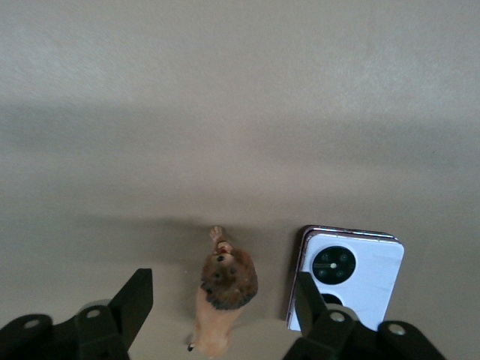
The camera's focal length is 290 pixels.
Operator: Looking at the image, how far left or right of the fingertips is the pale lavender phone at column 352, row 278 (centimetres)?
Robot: Right: 9.1 centimetres.
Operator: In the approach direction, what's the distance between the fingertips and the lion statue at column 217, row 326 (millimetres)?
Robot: Around 11 millimetres.
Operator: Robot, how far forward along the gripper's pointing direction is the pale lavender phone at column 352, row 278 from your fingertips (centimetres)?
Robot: Around 4.6 centimetres.
